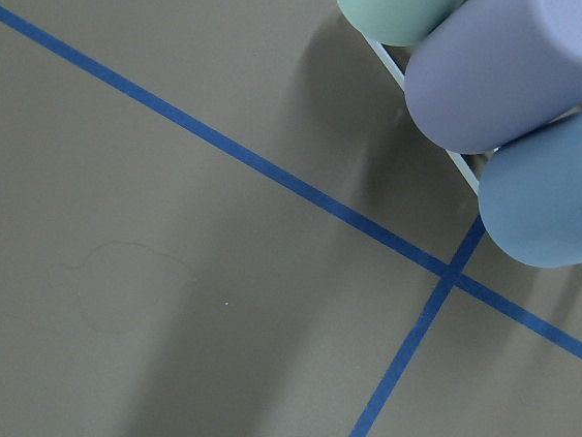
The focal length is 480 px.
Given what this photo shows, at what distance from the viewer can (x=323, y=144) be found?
34.1 centimetres

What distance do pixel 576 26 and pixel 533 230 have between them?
9.5 cm

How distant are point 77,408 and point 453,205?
301 millimetres

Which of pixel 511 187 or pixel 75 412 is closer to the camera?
pixel 511 187

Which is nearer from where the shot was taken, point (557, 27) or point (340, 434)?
point (557, 27)

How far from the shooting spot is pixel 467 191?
13.11 inches

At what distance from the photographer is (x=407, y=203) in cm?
33.4

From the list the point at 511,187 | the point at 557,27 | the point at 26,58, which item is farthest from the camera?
the point at 26,58

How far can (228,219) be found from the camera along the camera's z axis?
1.116 ft

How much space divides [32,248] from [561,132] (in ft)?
1.123

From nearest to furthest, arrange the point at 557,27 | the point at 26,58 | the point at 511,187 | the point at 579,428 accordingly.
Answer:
the point at 557,27 → the point at 511,187 → the point at 579,428 → the point at 26,58

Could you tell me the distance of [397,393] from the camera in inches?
12.80

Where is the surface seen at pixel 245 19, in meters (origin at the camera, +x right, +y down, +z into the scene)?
(-0.033, -0.145, 0.351)

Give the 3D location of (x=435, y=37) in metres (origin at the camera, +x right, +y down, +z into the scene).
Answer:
(0.077, -0.096, 0.254)

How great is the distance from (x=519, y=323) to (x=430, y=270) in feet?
0.231

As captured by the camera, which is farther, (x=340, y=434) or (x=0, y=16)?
(x=0, y=16)

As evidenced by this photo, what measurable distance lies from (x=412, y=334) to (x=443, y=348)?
23 millimetres

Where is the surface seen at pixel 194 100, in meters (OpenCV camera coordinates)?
(-0.070, -0.085, 0.348)

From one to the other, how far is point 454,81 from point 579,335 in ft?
0.678

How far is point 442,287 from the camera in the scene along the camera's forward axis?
329 mm

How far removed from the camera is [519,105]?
220mm

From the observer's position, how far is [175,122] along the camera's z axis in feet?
1.140

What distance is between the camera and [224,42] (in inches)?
13.79
